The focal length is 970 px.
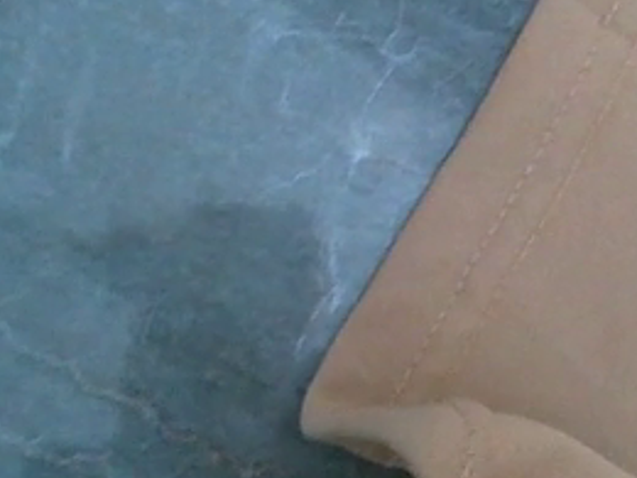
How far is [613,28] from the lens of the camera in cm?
14.7

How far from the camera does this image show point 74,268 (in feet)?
0.454

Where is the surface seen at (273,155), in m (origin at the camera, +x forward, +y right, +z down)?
(0.142, -0.006, -0.012)

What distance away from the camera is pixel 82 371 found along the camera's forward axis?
0.138m

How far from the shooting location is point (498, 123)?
0.145m

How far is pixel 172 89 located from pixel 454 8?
0.043 m

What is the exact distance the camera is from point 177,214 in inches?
5.51

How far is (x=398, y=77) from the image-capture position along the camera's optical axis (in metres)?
0.144

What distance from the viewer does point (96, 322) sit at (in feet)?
0.454

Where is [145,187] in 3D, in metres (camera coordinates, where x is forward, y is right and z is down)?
(0.140, -0.024, -0.007)

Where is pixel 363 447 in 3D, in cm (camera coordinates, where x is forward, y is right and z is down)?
(13.7, 0.7, 2.9)

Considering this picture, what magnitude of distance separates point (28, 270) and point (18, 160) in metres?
0.015

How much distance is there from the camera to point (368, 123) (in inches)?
5.63

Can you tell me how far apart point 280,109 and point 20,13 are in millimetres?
38

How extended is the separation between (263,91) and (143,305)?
0.035 m

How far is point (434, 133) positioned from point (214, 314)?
0.137ft

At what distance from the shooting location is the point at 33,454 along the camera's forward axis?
137 millimetres
